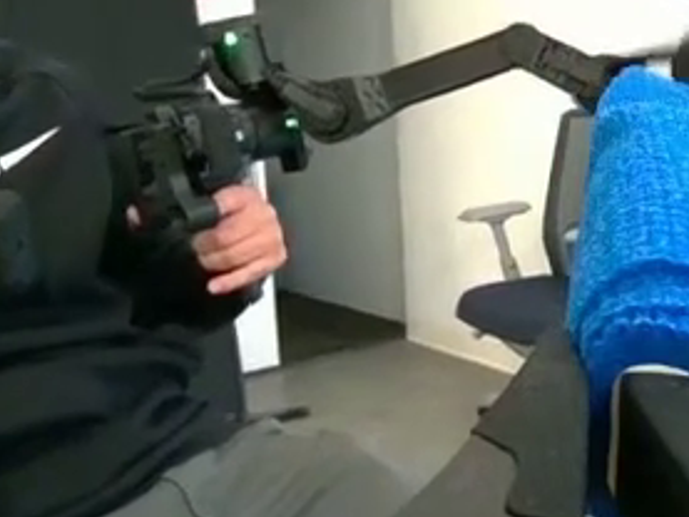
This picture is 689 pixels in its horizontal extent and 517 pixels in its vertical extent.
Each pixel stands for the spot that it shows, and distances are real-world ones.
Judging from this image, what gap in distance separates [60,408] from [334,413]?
2.453 m

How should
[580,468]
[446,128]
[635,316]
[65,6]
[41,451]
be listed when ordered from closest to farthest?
[580,468]
[635,316]
[41,451]
[65,6]
[446,128]

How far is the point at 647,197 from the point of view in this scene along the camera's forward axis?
0.112 m

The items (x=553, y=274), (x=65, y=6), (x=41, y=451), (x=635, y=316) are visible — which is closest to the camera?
(x=635, y=316)

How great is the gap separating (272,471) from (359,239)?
10.244ft

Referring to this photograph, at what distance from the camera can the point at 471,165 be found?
3239 mm

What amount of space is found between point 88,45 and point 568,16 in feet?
5.040

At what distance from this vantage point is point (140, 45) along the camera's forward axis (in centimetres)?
224.3

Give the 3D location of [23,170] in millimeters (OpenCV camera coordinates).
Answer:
(-227, -65, 647)

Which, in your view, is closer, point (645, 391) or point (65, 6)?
point (645, 391)

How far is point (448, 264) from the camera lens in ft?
11.387

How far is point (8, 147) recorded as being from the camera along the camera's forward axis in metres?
0.653

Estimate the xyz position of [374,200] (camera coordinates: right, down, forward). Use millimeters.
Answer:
(150, -270, 3766)

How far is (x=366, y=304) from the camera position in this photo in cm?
395.1

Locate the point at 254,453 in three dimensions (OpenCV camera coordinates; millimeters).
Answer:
(-79, 183, 798)

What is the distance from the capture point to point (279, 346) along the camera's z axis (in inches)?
147.83

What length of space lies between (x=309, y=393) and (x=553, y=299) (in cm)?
127.8

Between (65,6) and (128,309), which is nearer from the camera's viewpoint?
(128,309)

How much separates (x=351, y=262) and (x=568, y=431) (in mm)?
3885

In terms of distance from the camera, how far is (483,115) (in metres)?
3.136

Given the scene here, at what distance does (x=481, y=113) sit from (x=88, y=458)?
104.99 inches

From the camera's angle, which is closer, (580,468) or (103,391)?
(580,468)

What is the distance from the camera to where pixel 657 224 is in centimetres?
10.4
